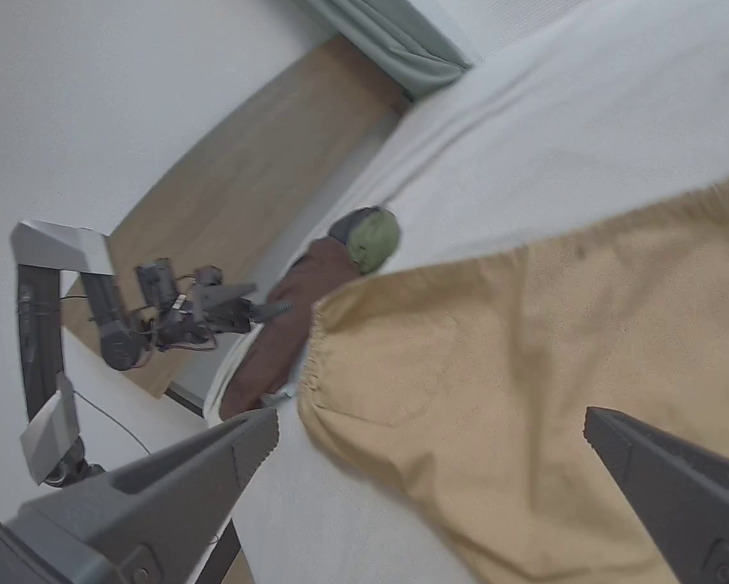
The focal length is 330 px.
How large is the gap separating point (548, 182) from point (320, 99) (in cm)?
110.5

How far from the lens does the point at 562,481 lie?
0.152 metres

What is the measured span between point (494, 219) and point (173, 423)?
1070 millimetres

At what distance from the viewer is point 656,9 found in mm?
315

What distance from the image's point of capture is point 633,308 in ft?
0.558

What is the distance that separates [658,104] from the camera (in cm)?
23.1

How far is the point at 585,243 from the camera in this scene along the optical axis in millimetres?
218

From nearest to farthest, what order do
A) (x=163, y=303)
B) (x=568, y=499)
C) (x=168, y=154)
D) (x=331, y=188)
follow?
(x=568, y=499), (x=163, y=303), (x=168, y=154), (x=331, y=188)

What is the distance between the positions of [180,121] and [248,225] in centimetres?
43.1

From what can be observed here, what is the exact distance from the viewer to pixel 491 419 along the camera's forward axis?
0.730 feet

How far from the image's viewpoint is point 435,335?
1.035 ft

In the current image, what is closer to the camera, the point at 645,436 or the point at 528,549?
the point at 645,436

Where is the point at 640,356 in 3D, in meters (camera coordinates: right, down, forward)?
(0.162, 0.044, 0.156)

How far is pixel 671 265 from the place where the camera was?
158mm

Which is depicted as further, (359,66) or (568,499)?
(359,66)

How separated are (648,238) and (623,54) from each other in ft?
1.350

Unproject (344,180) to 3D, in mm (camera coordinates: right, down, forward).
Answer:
(-85, -416, 1214)

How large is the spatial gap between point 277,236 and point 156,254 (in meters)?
0.378

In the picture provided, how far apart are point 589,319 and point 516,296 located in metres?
0.071

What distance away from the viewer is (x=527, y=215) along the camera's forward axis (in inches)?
12.55

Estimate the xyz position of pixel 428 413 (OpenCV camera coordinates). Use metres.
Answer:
(0.048, 0.097, 0.253)

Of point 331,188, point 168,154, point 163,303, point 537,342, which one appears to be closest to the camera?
point 537,342

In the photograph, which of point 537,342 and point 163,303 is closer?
point 537,342
